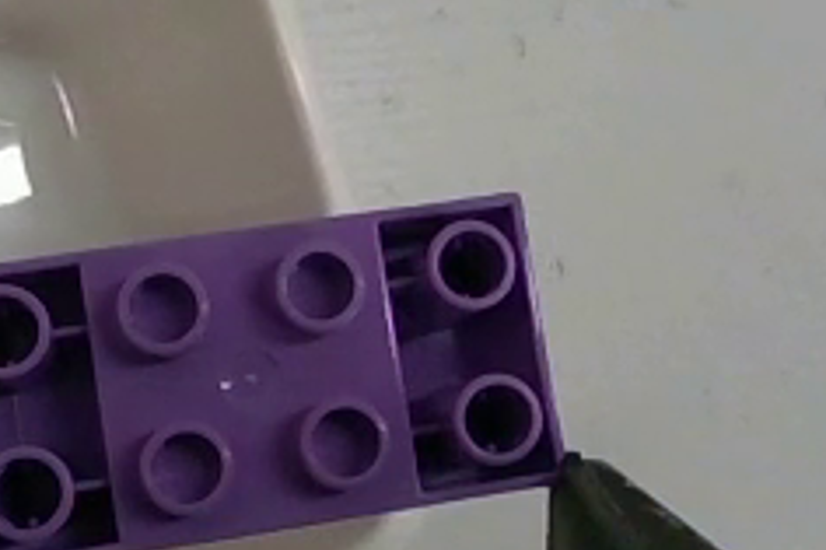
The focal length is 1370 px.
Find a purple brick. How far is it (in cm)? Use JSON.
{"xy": [218, 387], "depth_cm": 14.1}
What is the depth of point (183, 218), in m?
0.22
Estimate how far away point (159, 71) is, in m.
0.21
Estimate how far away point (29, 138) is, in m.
0.22
